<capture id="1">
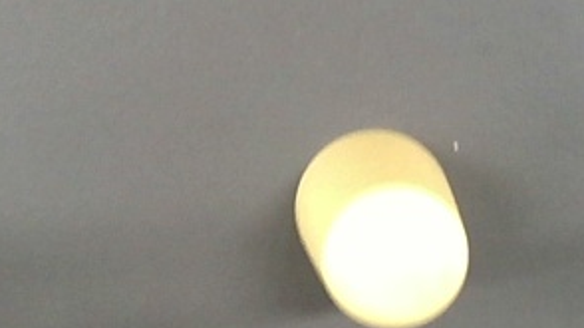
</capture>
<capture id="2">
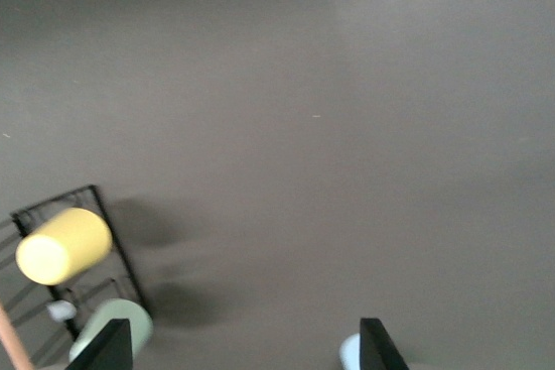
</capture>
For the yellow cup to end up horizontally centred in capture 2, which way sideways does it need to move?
Right
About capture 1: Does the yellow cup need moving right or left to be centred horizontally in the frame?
Left
